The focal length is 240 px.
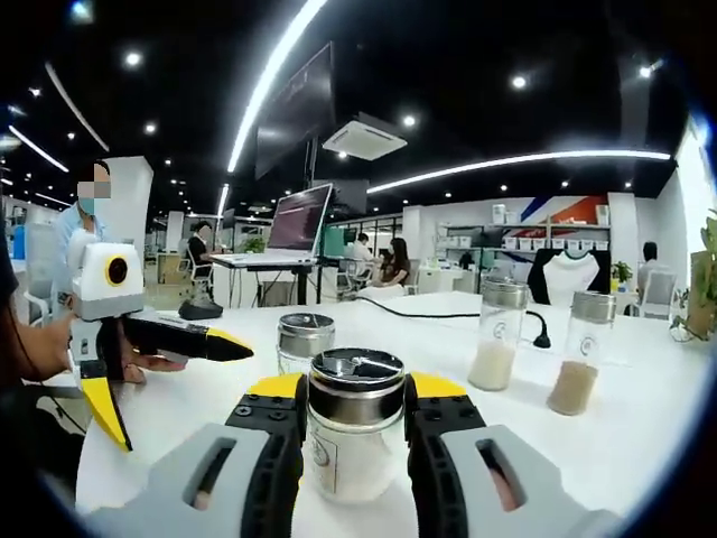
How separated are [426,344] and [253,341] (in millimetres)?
383

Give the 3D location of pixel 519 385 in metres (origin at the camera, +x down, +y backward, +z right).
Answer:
(0.174, -0.265, 0.245)

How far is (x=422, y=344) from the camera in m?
0.51

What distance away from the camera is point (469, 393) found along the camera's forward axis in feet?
0.88

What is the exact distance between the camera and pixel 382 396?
0.315ft

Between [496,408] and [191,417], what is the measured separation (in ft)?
1.16

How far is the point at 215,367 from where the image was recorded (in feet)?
1.00

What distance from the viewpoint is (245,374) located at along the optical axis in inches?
11.93

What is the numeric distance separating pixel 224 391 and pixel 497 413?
34.2 cm

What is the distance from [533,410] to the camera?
190 millimetres

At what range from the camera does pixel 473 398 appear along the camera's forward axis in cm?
25.4

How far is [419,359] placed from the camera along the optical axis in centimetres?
41.4

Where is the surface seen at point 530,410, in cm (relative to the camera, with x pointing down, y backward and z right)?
(17.2, -19.3, 21.2)

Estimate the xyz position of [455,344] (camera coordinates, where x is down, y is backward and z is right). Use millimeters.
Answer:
(172, -495, 227)

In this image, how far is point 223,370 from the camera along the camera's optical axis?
30.0 centimetres
